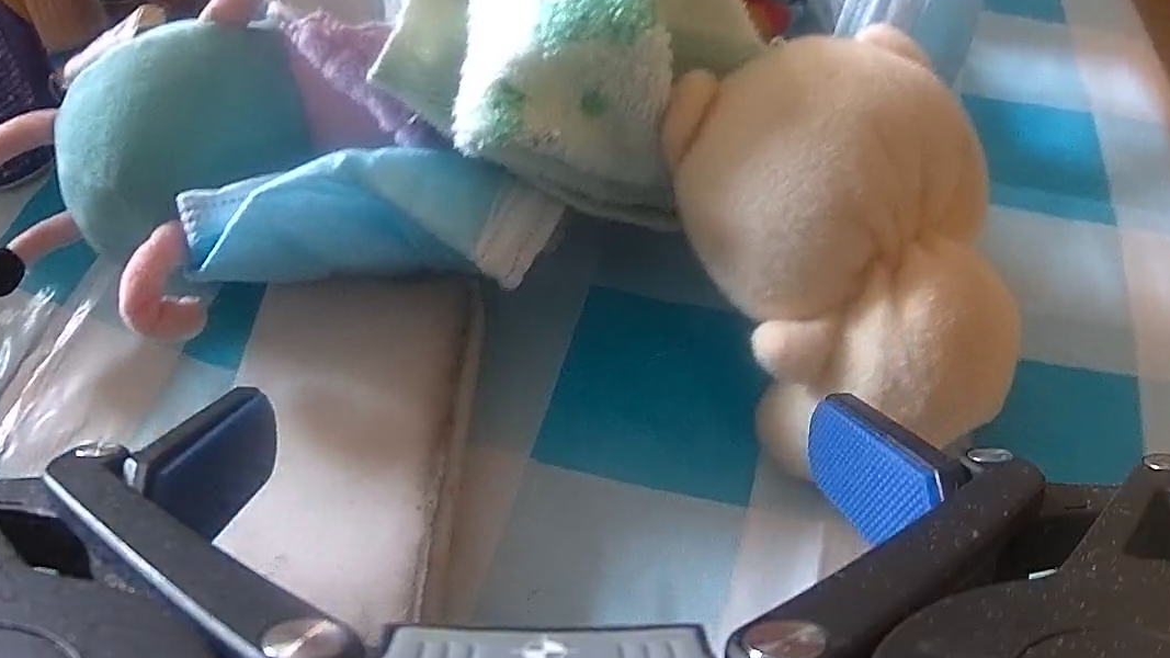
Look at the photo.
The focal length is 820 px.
Question: If rows were numbered upward starting from the bottom edge, which of the blue face mask or the white foam block located at (x=361, y=434) would be in a lower-numbered row? Return JSON.
Answer: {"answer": "the white foam block"}

Question: If a robot asked for the item further left, in the camera's view, chose wrongly, which did it take, the white foam block located at (x=361, y=434) or the cream plush toy? Return JSON.
Answer: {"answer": "the cream plush toy"}

Question: If the blue face mask were knocked directly away from the cream plush toy, would it slide toward the left or right edge of the picture? Return JSON.
Answer: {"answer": "left"}

Question: Scanning the photo from its left edge to its right, does the centre come after or before the blue face mask? Return JSON.
Answer: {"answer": "after"}

